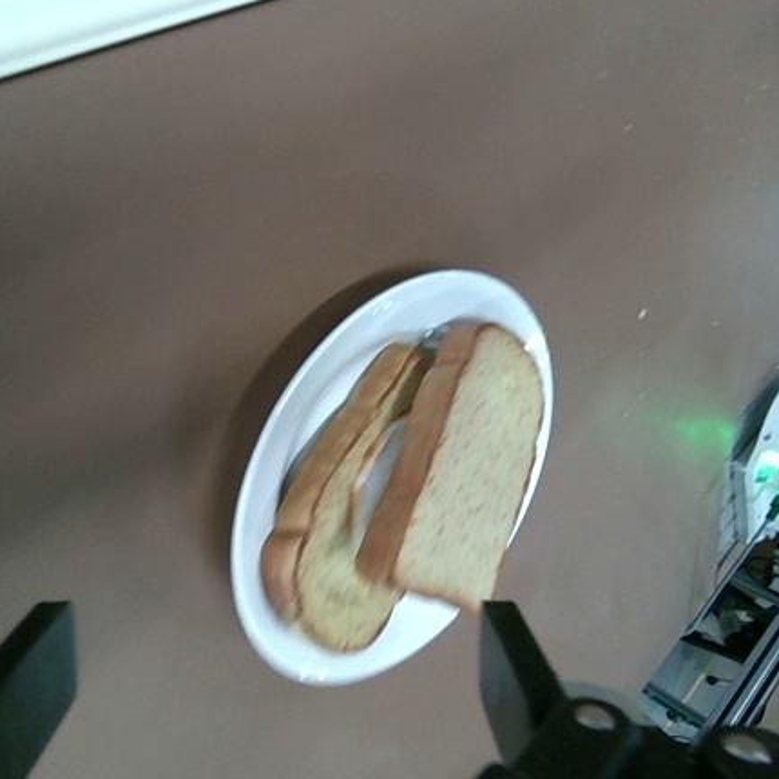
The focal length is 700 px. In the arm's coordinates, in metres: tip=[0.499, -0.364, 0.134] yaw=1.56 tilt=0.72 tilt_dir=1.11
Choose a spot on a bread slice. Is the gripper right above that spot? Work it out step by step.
Bread slice: pixel (439, 529)
Where the gripper would land: (68, 415)
Gap right in the picture ≈ 0.138 m
Gap up in the picture ≈ -0.080 m
Picture right, in the arm's axes = (cos(yaw), sin(yaw)) = (cos(1.56), sin(1.56)) = (0.011, 1.000)
Picture up, in the arm's axes = (-sin(yaw), cos(yaw)) = (-1.000, 0.011)
Move = gap right × picture right + gap up × picture up = 0.138 × (0.011, 1.000) + (-0.080) × (-1.000, 0.011) = (0.082, 0.137) m
Goal = tip + move = (0.499, -0.364) + (0.082, 0.137) = (0.581, -0.227) m
Length of the move = √(0.082² + 0.137²) = 0.160 m
Lined up (within 0.02 m)? 0.160 ≥ 0.02, so no
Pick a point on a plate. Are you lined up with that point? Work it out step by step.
Plate: pixel (432, 299)
Where the gripper would land: (68, 415)
Gap right in the picture ≈ 0.172 m
Gap up in the picture ≈ 0.015 m
Picture right, in the arm's axes = (cos(yaw), sin(yaw)) = (cos(1.56), sin(1.56)) = (0.011, 1.000)
Picture up, in the arm's axes = (-sin(yaw), cos(yaw)) = (-1.000, 0.011)
Move = gap right × picture right + gap up × picture up = 0.172 × (0.011, 1.000) + 0.015 × (-1.000, 0.011) = (-0.013, 0.172) m
Goal = tip + move = (0.499, -0.364) + (-0.013, 0.172) = (0.486, -0.192) m
Length of the move = √((-0.013)² + 0.172²) = 0.172 m
Lined up (within 0.02 m)? 0.172 ≥ 0.02, so no
